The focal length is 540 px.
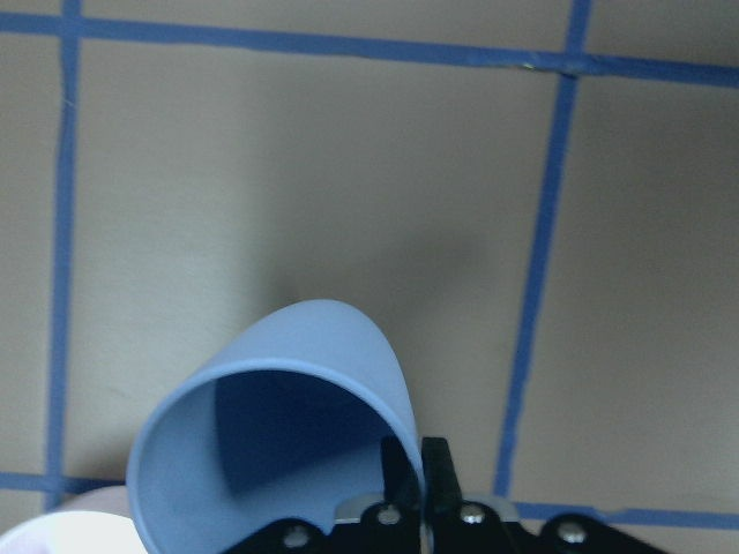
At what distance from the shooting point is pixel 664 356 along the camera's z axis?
28.2 cm

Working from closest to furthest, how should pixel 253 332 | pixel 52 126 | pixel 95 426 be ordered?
pixel 253 332 → pixel 52 126 → pixel 95 426

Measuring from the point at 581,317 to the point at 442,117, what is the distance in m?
0.12

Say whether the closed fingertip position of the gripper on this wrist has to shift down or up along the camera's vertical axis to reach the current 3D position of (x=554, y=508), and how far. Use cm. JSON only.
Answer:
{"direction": "down", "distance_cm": 6.8}

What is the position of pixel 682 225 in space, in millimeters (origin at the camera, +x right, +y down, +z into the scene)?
(158, -27, 272)

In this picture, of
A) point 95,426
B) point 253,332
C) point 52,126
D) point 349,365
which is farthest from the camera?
point 95,426

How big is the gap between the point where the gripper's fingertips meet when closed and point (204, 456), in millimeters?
72

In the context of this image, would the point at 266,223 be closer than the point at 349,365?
No

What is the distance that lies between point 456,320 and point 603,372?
8.3cm

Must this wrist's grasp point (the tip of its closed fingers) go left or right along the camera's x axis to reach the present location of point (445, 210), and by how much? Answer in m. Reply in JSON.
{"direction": "right", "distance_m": 0.024}

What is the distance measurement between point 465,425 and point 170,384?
0.515 ft

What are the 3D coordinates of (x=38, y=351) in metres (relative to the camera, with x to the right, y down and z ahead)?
(-0.173, 0.037, 0.276)

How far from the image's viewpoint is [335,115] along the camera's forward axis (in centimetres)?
26.3

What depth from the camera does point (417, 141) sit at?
26.5cm

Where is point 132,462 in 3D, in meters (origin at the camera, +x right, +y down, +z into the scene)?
(-0.064, 0.049, 0.143)

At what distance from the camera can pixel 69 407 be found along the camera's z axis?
28.0 centimetres

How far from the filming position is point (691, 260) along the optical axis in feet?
0.90

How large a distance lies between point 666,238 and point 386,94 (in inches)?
6.30

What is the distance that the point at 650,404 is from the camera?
0.28m

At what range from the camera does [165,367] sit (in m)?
0.28

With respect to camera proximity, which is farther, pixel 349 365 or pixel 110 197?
pixel 110 197

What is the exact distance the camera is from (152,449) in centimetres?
15.2

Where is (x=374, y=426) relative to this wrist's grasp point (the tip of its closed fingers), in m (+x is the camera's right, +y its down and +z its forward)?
(-0.012, 0.001, 0.053)

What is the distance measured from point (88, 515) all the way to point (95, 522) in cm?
4.7

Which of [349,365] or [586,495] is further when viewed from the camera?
[586,495]

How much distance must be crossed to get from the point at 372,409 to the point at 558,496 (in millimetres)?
137

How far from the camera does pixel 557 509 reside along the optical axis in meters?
0.29
